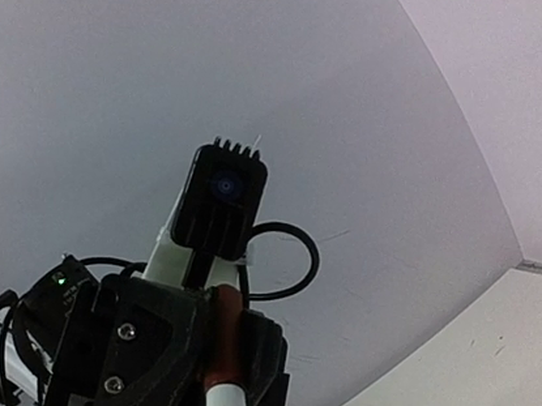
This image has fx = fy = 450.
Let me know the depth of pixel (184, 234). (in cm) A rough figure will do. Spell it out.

twenty centimetres

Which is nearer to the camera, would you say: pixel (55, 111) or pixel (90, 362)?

pixel (90, 362)

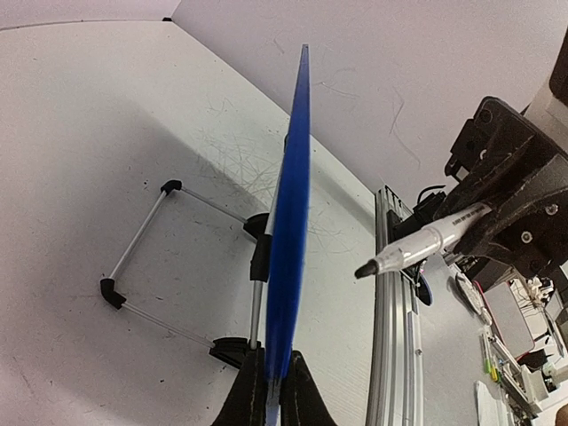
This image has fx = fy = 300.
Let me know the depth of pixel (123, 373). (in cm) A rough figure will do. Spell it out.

seventeen centimetres

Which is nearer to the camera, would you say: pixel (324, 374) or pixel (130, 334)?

pixel (130, 334)

